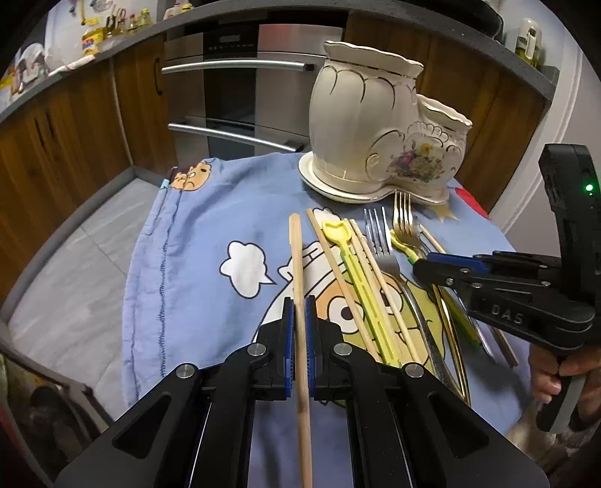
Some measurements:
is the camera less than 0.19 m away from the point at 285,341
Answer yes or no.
yes
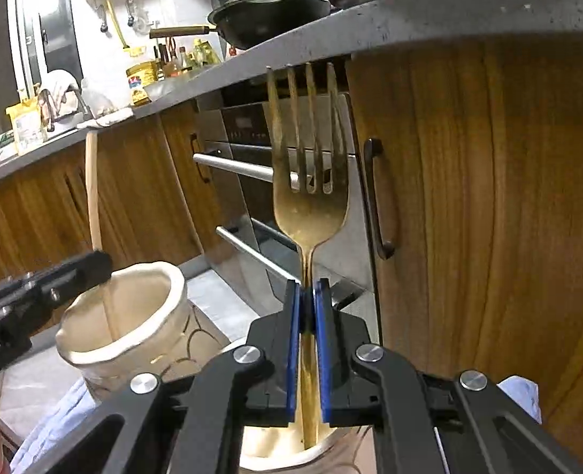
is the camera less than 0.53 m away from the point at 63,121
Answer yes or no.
no
